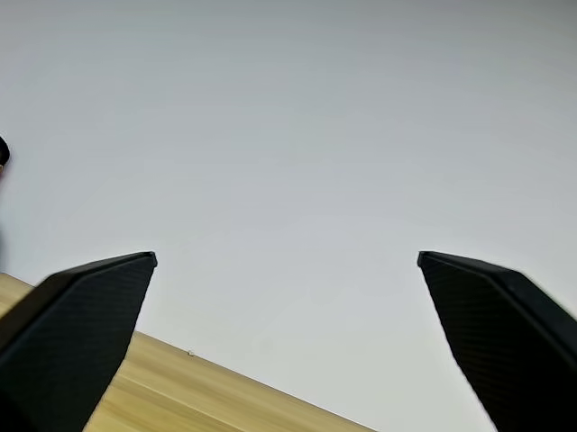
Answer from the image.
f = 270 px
Depth to pixel (509,125), please.
A: 116.0 cm
B: 52.6 cm
C: 172.2 cm
D: 78.1 cm
Answer: D: 78.1 cm
Looking at this photo, what's the depth of pixel (98,315)?
A: 14.0 cm
B: 3.3 cm
C: 1.6 cm
D: 6.8 cm
Answer: D: 6.8 cm
Range to pixel (535,144)?
A: 76.5 cm
B: 40.1 cm
Answer: A: 76.5 cm
How far from the camera would you say pixel (191,248) is?
A: 177.8 cm
B: 83.5 cm
C: 378.3 cm
Answer: B: 83.5 cm
Pixel (127,175) is how far from the camera?
A: 151.6 cm
B: 258.3 cm
C: 89.0 cm
D: 440.0 cm
Answer: C: 89.0 cm
Say whether pixel (21,259) is located less than 50 cm from the camera that shot this.
A: Yes
B: No
Answer: B: No
What's the camera depth reading for pixel (368,152)?
A: 44.5 cm
B: 81.5 cm
Answer: B: 81.5 cm
